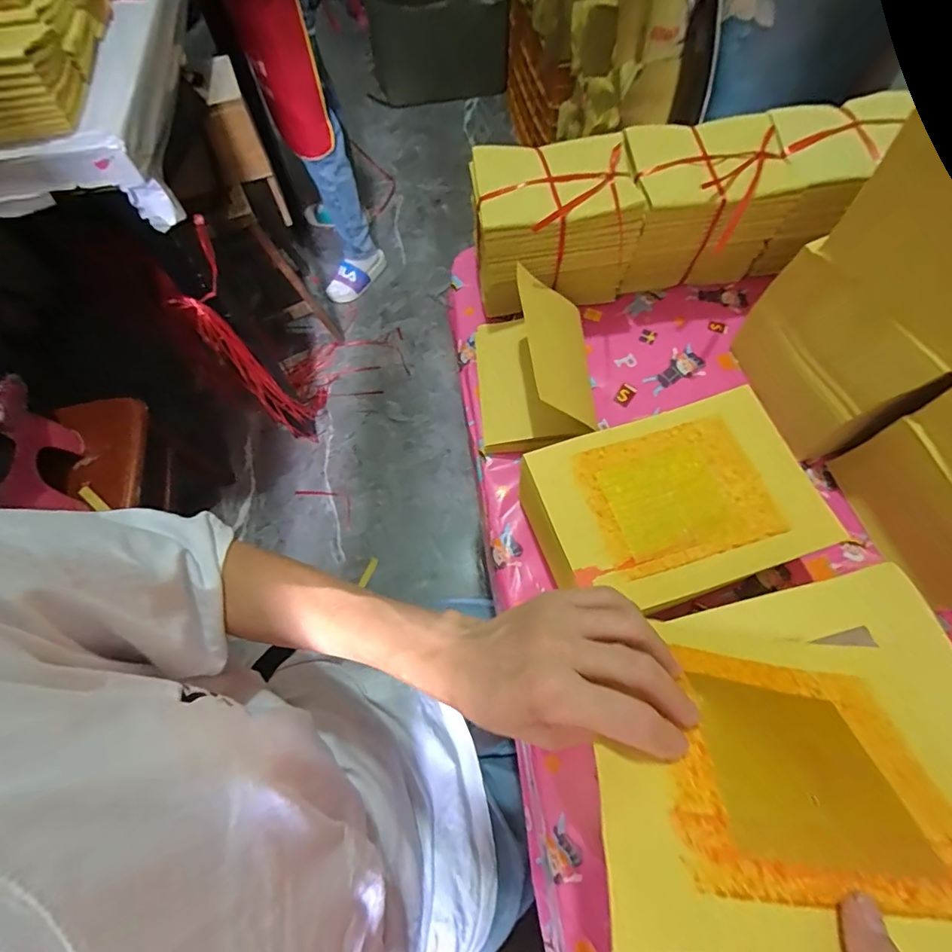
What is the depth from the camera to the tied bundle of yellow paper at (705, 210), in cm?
55.6
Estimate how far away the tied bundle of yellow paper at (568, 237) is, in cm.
55.5
